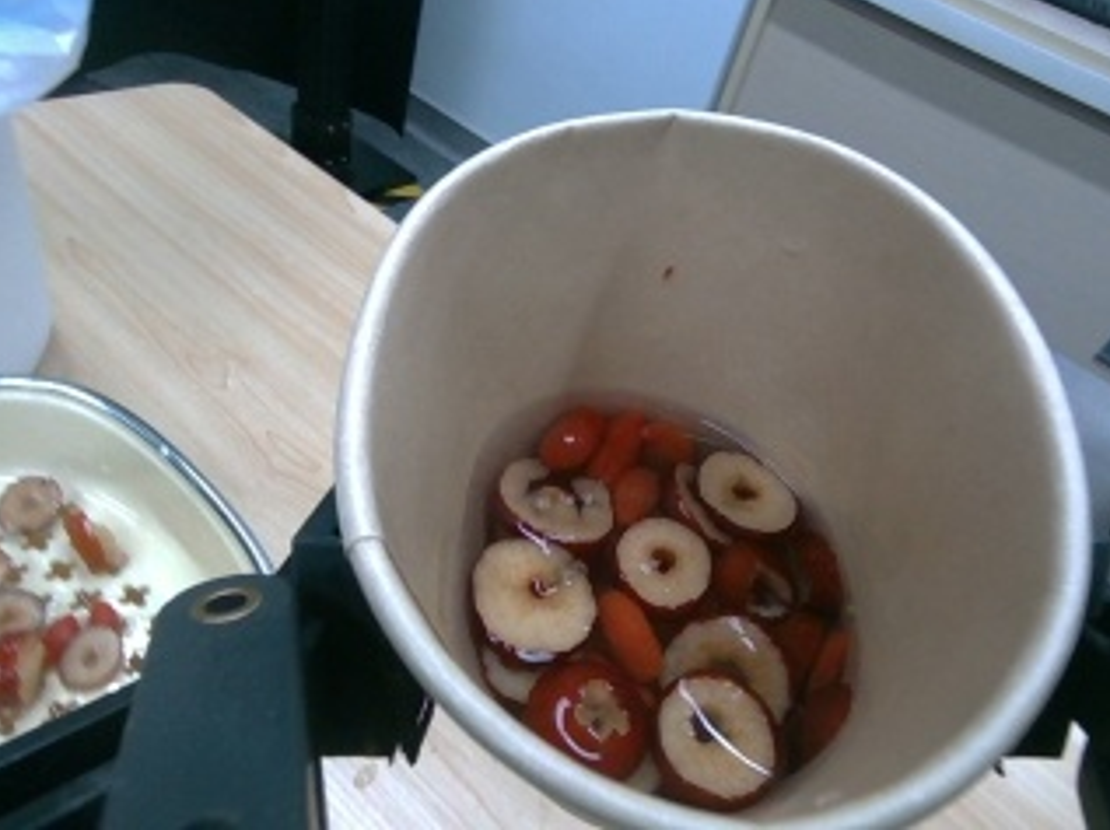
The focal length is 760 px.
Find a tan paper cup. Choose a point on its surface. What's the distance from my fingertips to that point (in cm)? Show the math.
Where the fingertips would meet: at (660, 453), depth ≈ 11.2 cm
Tan paper cup: at (677, 260), depth ≈ 12.3 cm
Forward = object depth - fingertip depth = 12.3 - 11.2 = 1.1 cm
Right of the fingertips ≈ 0.4 cm
Down from the fingertips ≈ -3.0 cm
Distance = sqrt(forward^2 + right^2 + down^2) = sqrt(1.1^2 + 0.4^2 + (-3.0)^2) = 3.2 cm
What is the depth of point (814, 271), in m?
0.112
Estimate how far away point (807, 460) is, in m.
0.134
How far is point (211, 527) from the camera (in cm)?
20.4
